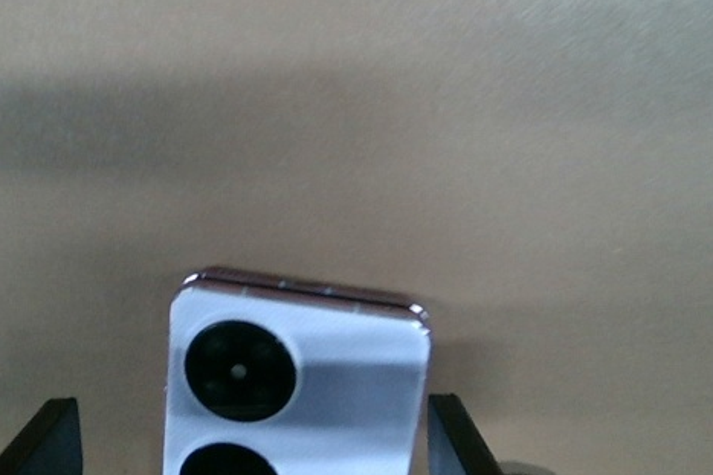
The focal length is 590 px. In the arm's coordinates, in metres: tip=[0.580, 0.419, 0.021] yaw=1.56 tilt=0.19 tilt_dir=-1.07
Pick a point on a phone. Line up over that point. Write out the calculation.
Phone: at (293, 426)
Spot straight below the gripper: (257, 399)
Gap right in the picture ≈ 0.010 m
Gap up in the picture ≈ -0.009 m
Picture right, in the arm's axes = (cos(yaw), sin(yaw)) = (cos(1.56), sin(1.56)) = (0.011, 1.000)
Picture up, in the arm's axes = (-sin(yaw), cos(yaw)) = (-1.000, 0.011)
Move = gap right × picture right + gap up × picture up = 0.010 × (0.011, 1.000) + (-0.009) × (-1.000, 0.011) = (0.009, 0.010) m
Target = tip + move = (0.580, 0.419) + (0.009, 0.010) = (0.589, 0.429) m
Distance to move = √(0.009² + 0.010²) = 0.013 m
Lined up to begin with (within 0.02 m)? 0.013 < 0.02, so yes
